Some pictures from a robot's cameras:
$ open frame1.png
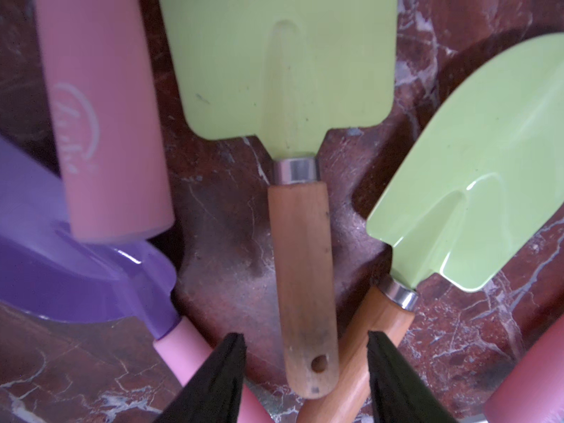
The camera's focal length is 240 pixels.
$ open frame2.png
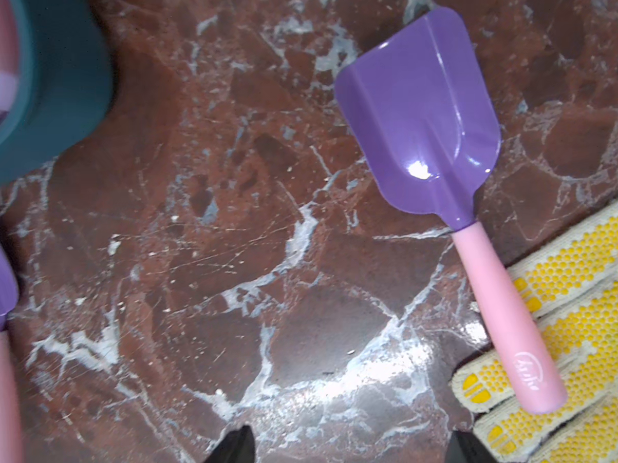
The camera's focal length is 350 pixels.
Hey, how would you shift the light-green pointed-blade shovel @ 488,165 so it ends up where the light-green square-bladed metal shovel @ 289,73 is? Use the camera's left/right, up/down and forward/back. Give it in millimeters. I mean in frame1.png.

left: 82 mm, up: 28 mm, back: 14 mm

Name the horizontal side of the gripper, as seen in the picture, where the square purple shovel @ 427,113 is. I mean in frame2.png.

right

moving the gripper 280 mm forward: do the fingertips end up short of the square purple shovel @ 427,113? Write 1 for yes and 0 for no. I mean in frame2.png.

0

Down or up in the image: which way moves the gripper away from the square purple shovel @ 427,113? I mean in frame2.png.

down

